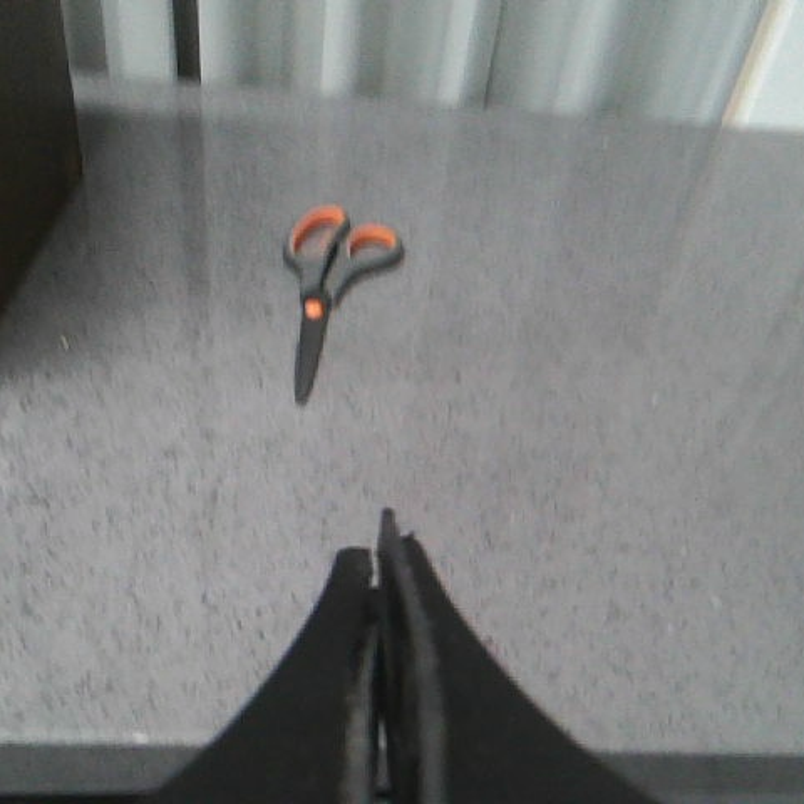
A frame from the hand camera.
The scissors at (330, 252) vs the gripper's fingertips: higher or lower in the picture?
Higher.
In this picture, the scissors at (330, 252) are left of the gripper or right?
Left.
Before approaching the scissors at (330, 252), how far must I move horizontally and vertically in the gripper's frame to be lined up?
Left 3.1 cm; down 3.9 cm.
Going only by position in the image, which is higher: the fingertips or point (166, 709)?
The fingertips.
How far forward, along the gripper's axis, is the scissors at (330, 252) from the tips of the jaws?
44.3 cm.
